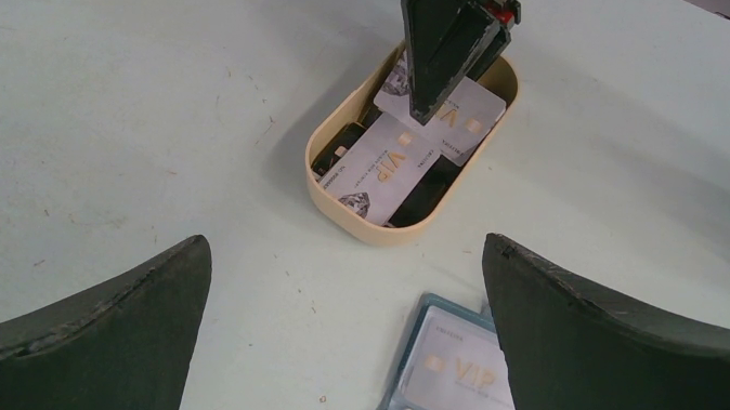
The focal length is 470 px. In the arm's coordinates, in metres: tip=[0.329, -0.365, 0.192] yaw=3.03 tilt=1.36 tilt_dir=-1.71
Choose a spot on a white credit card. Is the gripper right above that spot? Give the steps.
White credit card: pixel (373, 179)
Where the gripper would land: (327, 340)
Gap right in the picture ≈ 0.030 m
Gap up in the picture ≈ 0.108 m
Picture right, in the arm's axes = (cos(yaw), sin(yaw)) = (cos(3.03), sin(3.03)) = (-0.994, 0.111)
Picture up, in the arm's axes = (-sin(yaw), cos(yaw)) = (-0.111, -0.994)
Move = gap right × picture right + gap up × picture up = 0.030 × (-0.994, 0.111) + 0.108 × (-0.111, -0.994) = (-0.042, -0.104) m
Goal = tip + move = (0.329, -0.365) + (-0.042, -0.104) = (0.287, -0.469) m
Length of the move = √((-0.042)² + (-0.104)²) = 0.112 m
Lined up (within 0.02 m)? 0.112 ≥ 0.02, so no
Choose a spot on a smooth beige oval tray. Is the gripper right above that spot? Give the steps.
Smooth beige oval tray: pixel (499, 79)
Where the gripper would land: (327, 340)
Gap right in the picture ≈ 0.139 m
Gap up in the picture ≈ 0.204 m
Picture right, in the arm's axes = (cos(yaw), sin(yaw)) = (cos(3.03), sin(3.03)) = (-0.994, 0.111)
Picture up, in the arm's axes = (-sin(yaw), cos(yaw)) = (-0.111, -0.994)
Move = gap right × picture right + gap up × picture up = 0.139 × (-0.994, 0.111) + 0.204 × (-0.111, -0.994) = (-0.161, -0.187) m
Goal = tip + move = (0.329, -0.365) + (-0.161, -0.187) = (0.168, -0.552) m
Length of the move = √((-0.161)² + (-0.187)²) = 0.247 m
Lined up (within 0.02 m)? 0.247 ≥ 0.02, so no
